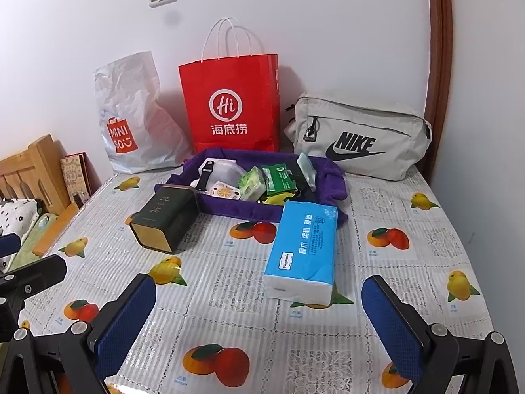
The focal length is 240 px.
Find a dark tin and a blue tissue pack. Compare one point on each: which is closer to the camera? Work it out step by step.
Dark tin: at (167, 220), depth ≈ 38.4 cm
Blue tissue pack: at (304, 250), depth ≈ 31.7 cm
Compare the depths: 31.7 < 38.4
Closer: blue tissue pack
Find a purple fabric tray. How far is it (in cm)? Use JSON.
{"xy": [330, 190], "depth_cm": 45.7}
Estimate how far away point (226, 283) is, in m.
0.35
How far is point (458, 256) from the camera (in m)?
0.34
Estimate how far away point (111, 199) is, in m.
0.55
